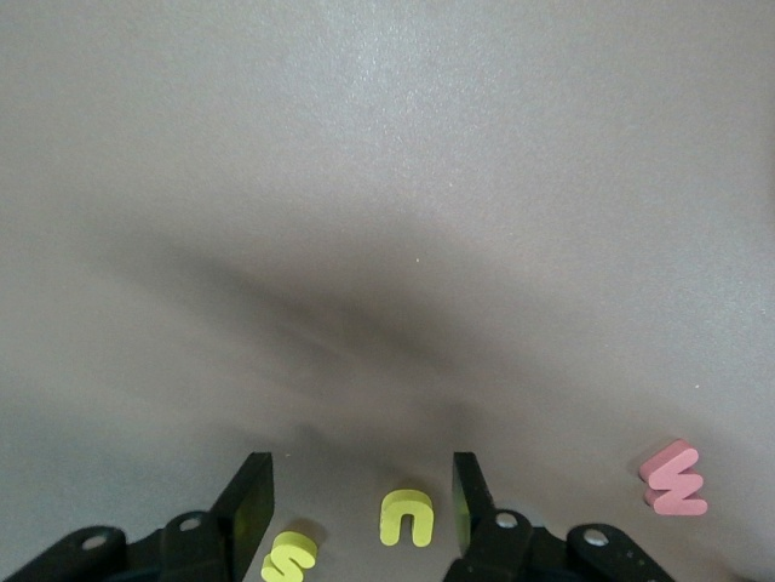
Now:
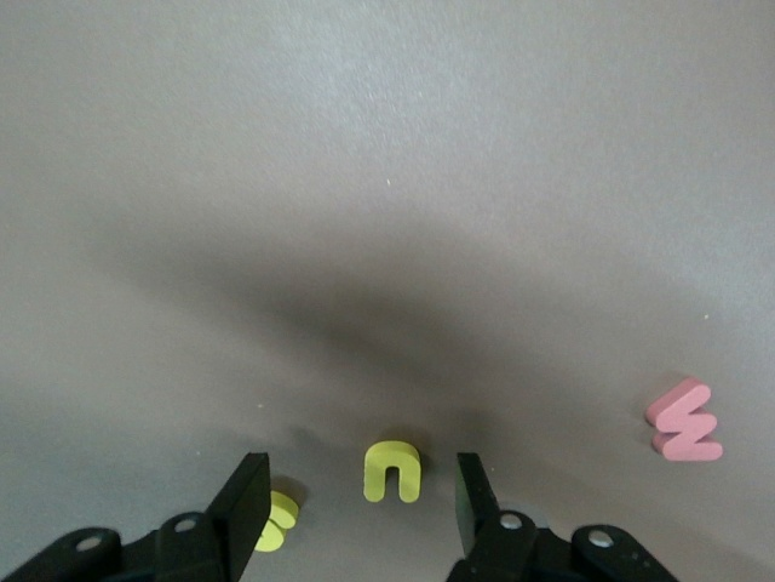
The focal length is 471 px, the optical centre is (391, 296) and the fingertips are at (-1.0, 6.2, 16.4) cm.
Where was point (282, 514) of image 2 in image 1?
[302, 554]
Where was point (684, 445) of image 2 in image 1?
[673, 501]
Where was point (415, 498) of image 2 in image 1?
[427, 543]
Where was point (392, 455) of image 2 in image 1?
[408, 503]
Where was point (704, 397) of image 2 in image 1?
[692, 459]
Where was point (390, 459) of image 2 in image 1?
[406, 507]
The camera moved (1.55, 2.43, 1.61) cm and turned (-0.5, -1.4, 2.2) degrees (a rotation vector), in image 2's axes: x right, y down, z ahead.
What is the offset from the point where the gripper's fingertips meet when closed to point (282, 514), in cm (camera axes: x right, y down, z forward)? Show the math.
Same point in image 1: (302, 554)
Lens distortion: small
Corrected for the turn = (302, 554) rotated by (0.5, 1.4, -2.2) degrees = (324, 551)
Shift in x = 324 - 282 = 42 px
Pixels from centre = 324 - 391 = -67 px
Depth = (focal length × move right - pixels from centre × move ahead) / shift = (471 × 1.55 - (-67) × 1.61) / 42 = (730.05 - (-107.87)) / 42 = 837.92 / 42 = 20.0 cm
Right of the camera = (x - centre x) × depth / focal length = (282 - 391) × 20.0 / 471 = -4.6 cm
Down from the camera = (y - centre y) × depth / focal length = (514 - 296) × 20.0 / 471 = 9.3 cm
Offset = (right, down, depth) - fingertips = (-4.6, 9.3, 20.0) - (-1.0, 6.2, 16.4) = (-3.6, 3.1, 3.6) cm
Between the fingers? no
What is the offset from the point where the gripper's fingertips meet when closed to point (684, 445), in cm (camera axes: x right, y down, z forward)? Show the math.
Same point in image 1: (673, 501)
Lens distortion: small
Corrected for the turn = (673, 501) rotated by (0.5, 1.4, -2.2) degrees = (696, 488)
Shift in y = 488 - 445 = 43 px
Pixels from centre = 488 - 296 = 192 px
Depth = (focal length × move down - pixels from centre × move ahead) / shift = (471 × 2.43 - 192 × 1.61) / 43 = (1144.53 - 309.12) / 43 = 835.41 / 43 = 19.4 cm
Right of the camera ≈ 12.3 cm
Down from the camera ≈ 6.2 cm
Offset = (right, down, depth) - fingertips = (12.3, 6.2, 19.4) - (-1.0, 6.2, 16.4) = (13.3, 0.0, 3.0) cm
Between the fingers? no
